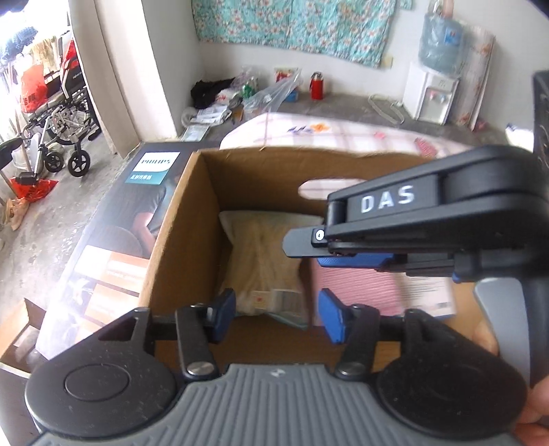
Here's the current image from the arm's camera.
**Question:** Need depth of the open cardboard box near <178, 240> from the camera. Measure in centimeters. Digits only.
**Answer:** 18.7

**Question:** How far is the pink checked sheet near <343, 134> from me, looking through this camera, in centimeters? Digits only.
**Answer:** 46.8

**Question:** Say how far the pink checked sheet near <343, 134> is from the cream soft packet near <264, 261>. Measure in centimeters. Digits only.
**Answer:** 34.3

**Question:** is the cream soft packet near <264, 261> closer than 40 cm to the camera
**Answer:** Yes.

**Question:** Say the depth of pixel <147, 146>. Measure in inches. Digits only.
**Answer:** 20.9

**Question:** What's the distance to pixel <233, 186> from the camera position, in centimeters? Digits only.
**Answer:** 25.5

